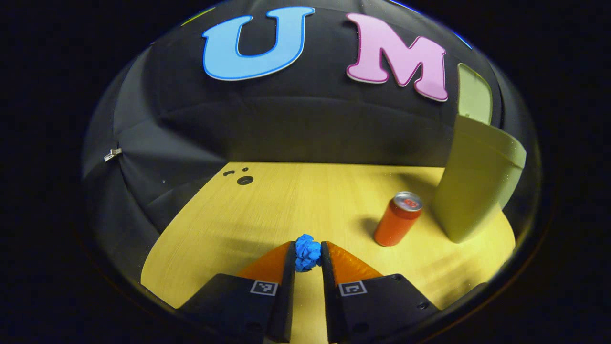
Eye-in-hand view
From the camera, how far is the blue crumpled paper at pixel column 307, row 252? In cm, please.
11.9 centimeters
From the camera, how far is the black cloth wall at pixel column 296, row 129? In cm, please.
43.5 centimeters
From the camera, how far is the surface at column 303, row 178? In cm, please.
47.6 centimeters
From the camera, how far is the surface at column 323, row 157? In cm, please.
51.6 centimeters
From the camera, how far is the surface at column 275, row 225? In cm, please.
30.6 centimeters
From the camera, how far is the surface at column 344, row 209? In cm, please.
34.7 centimeters
